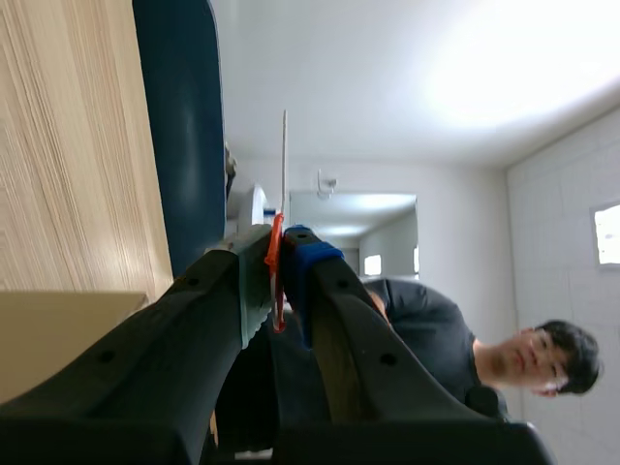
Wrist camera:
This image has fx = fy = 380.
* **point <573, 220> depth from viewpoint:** 86.0 inches.
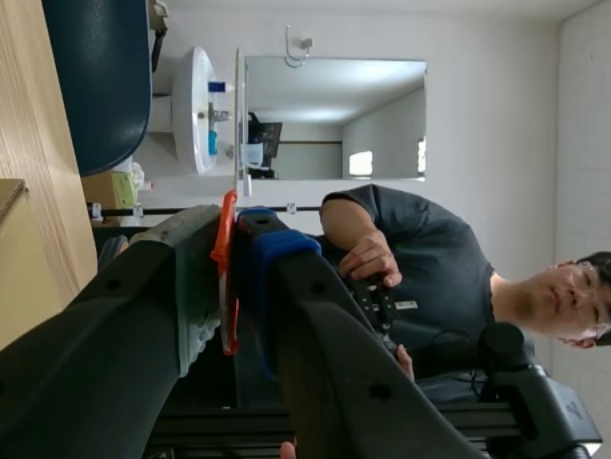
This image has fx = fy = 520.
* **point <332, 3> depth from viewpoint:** 98.1 inches.
